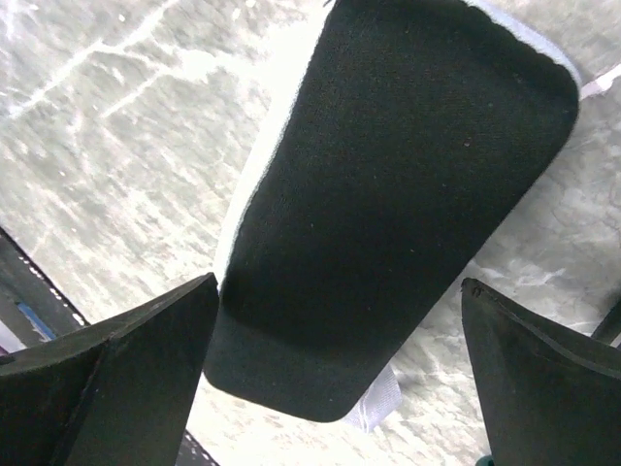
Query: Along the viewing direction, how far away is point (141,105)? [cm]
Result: about 22.9 centimeters
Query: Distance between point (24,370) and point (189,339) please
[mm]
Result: about 60 millimeters
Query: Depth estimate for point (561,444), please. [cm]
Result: about 6.9 centimeters
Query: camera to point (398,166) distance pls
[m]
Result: about 0.113 meters
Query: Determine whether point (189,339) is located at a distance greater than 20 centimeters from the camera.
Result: no
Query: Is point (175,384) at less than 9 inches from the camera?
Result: yes
